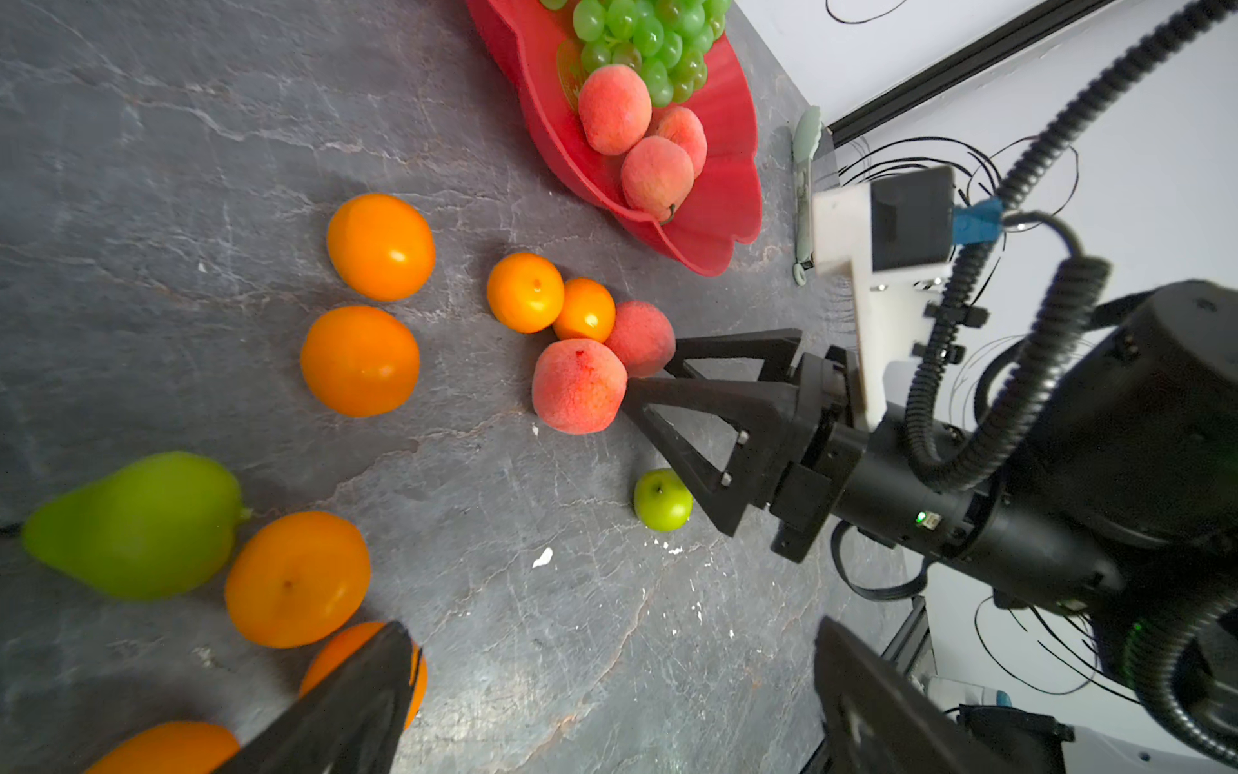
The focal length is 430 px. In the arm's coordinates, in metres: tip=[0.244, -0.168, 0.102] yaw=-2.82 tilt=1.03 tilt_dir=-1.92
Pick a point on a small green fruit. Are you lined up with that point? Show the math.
Small green fruit: pixel (661, 500)
Spot straight below the gripper: (429, 590)
Offset right in the image ≈ 0.108 m
Offset up in the image ≈ 0.033 m
Image right, in the arm's axes = (cos(yaw), sin(yaw)) = (cos(-2.82), sin(-2.82)) = (-0.949, -0.316)
Image up, in the arm's axes = (-sin(yaw), cos(yaw)) = (0.316, -0.949)
Move = offset right × image right + offset up × image up = 0.108 × (-0.949, -0.316) + 0.033 × (0.316, -0.949) = (-0.092, -0.065) m
New position = tip + move = (0.244, -0.168) + (-0.092, -0.065) = (0.152, -0.233) m
Distance to move = √((-0.092)² + (-0.065)²) = 0.113 m
Lined up (within 0.02 m)? 0.113 ≥ 0.02, so no
